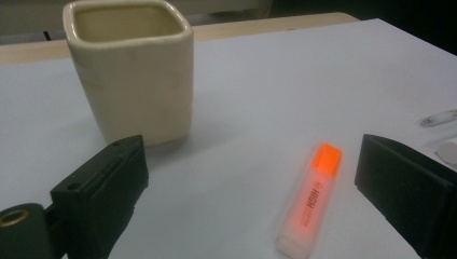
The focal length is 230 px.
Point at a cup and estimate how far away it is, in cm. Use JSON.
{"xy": [150, 82], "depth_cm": 17.1}
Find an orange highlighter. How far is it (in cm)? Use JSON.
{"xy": [299, 231], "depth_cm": 17.5}
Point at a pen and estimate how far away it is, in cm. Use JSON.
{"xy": [444, 117], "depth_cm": 31.4}
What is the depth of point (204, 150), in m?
0.232
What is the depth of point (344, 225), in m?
0.198
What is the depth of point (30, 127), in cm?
22.4
